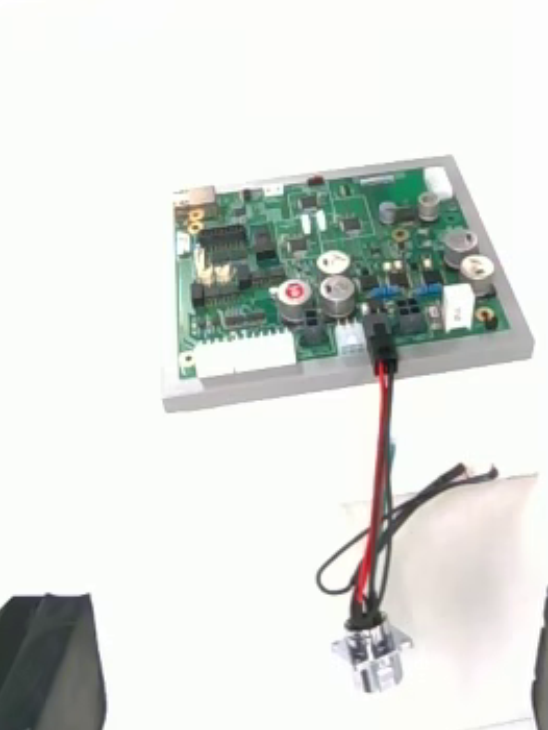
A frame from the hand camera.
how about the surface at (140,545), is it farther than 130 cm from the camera no
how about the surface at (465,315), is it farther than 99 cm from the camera no
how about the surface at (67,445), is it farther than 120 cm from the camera no
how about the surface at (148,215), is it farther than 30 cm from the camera yes
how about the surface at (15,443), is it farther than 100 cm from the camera no
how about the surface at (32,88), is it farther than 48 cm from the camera yes
